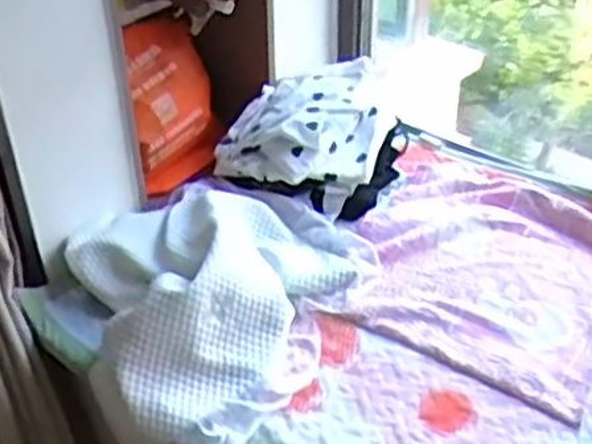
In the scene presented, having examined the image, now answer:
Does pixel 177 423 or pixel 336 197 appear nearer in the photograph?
pixel 177 423

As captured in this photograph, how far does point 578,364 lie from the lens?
120.6 centimetres

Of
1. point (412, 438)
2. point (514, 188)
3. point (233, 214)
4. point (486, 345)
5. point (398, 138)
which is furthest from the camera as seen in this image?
point (398, 138)

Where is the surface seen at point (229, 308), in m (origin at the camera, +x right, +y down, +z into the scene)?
(-0.096, 0.125, 1.185)

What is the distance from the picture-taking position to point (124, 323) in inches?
45.54

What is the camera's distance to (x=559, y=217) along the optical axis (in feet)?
4.799

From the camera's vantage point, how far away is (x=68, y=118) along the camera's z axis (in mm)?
1315

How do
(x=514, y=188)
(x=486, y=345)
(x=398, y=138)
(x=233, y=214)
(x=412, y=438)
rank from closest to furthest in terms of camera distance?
(x=412, y=438) < (x=486, y=345) < (x=233, y=214) < (x=514, y=188) < (x=398, y=138)

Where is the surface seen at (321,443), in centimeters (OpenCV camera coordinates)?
(3.5, 29.7, 110.0)

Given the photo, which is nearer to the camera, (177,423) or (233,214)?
(177,423)

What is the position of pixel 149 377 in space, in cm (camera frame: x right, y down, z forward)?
(-20.2, 21.5, 114.0)

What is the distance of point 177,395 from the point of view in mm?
1133

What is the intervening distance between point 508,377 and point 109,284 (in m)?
0.628

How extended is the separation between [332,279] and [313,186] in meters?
0.231

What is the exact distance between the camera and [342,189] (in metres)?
1.509

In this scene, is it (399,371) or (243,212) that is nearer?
(399,371)

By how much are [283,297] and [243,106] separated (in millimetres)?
542

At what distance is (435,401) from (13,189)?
690mm

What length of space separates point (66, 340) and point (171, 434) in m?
0.256

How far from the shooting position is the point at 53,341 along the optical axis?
4.136 ft

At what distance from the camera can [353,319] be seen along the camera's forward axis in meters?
1.291

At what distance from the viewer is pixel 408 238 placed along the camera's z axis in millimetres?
1460

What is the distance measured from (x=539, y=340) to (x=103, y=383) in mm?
654
